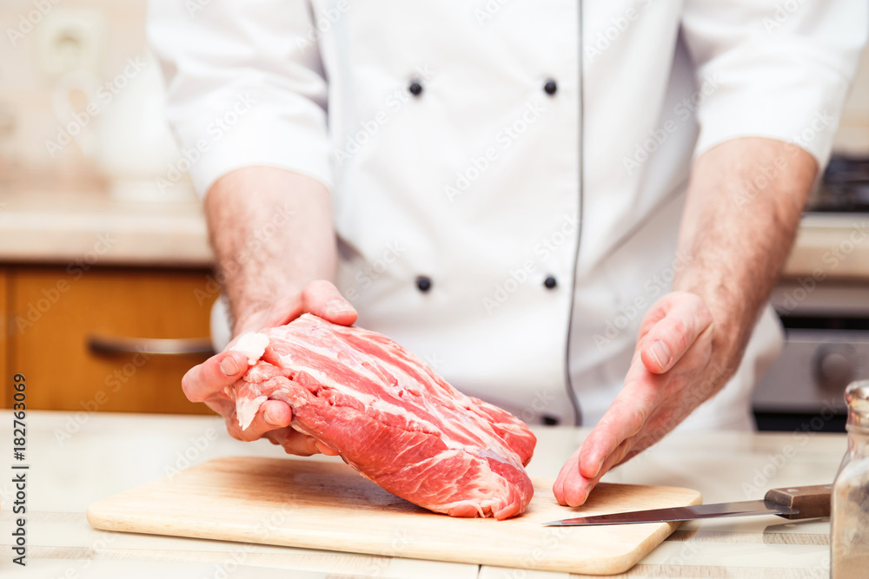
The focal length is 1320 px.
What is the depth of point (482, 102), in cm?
130.2
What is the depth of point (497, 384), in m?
1.297
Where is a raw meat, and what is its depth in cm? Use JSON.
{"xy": [391, 418], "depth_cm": 98.6}
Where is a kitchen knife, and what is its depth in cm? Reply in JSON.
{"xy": [767, 505], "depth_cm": 98.3}
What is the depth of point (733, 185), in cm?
123.4
